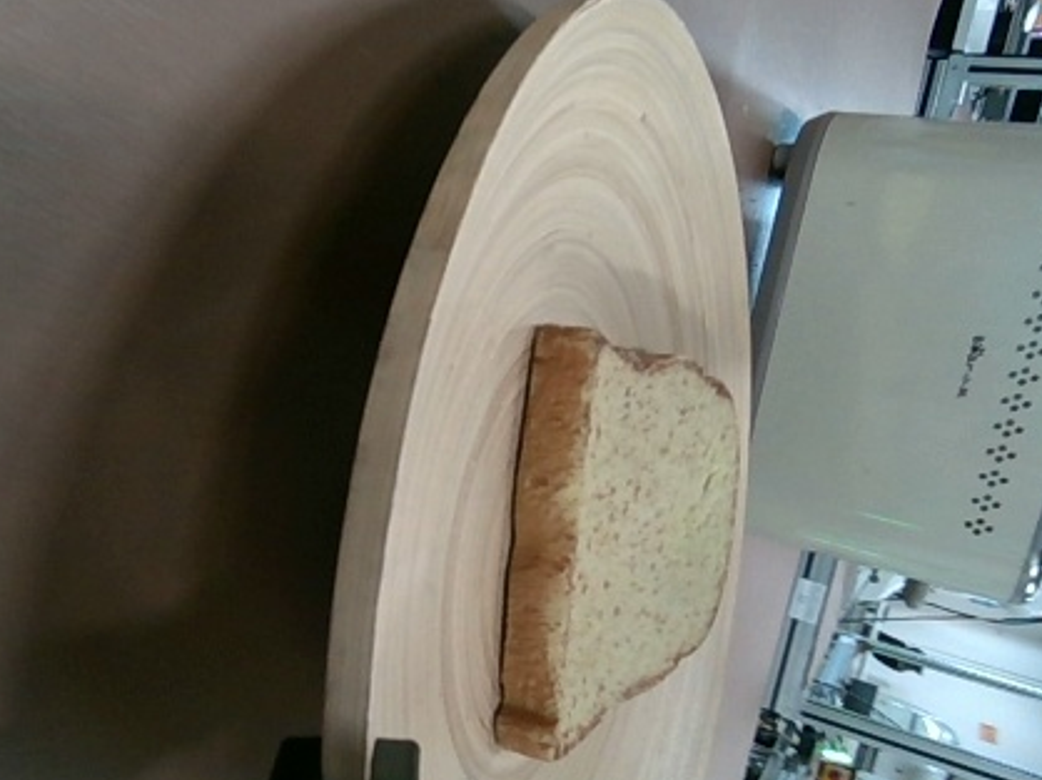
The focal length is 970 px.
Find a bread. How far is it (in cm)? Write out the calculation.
Position in the image: (629, 469)
Edges: (603, 714), (640, 352)
Size in pixels = √((640 - 603)² + (714 - 352)²) = 364 px
Actual size ≈ 9.9 cm
Depth = focal length · actual size / size in pixels = 970 · 9.9 / 364 = 26.4 cm
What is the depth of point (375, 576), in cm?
14.4
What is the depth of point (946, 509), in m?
0.50
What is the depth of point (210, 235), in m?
0.16
